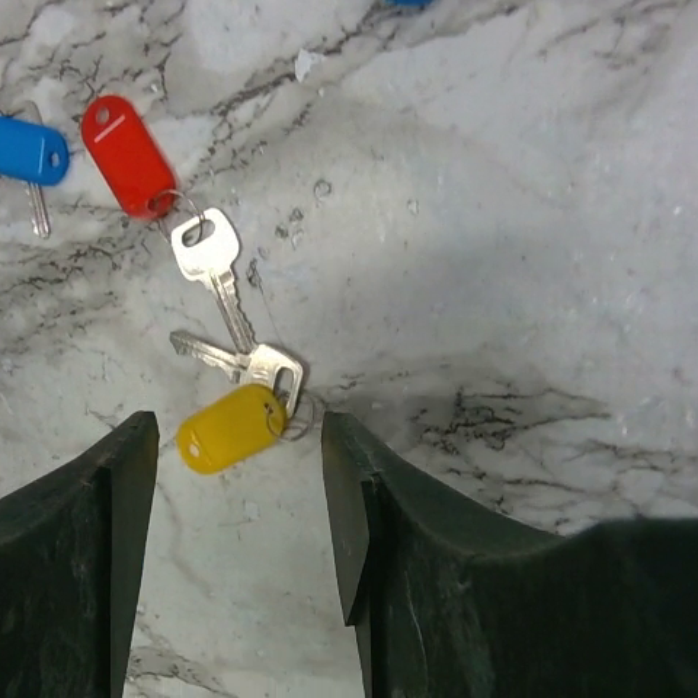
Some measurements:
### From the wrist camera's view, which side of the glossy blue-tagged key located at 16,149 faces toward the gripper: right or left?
right

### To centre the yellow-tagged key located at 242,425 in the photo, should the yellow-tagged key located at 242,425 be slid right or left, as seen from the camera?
right

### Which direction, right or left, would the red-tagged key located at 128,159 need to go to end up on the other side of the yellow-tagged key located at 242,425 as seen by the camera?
right

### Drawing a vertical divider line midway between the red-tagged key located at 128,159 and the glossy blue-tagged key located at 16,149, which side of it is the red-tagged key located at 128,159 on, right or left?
right

